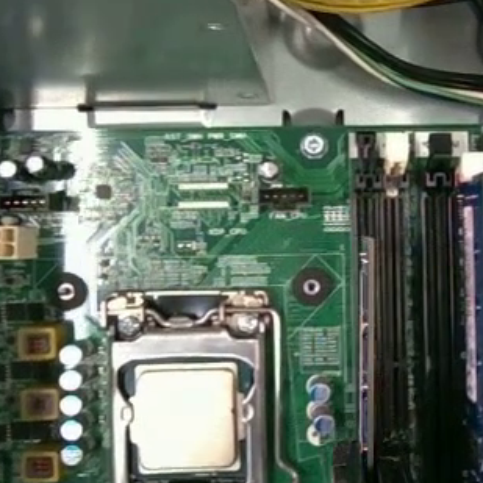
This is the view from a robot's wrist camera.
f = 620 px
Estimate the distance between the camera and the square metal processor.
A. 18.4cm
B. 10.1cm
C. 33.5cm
A
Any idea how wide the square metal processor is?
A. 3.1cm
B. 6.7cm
A
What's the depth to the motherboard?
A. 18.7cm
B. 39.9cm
A
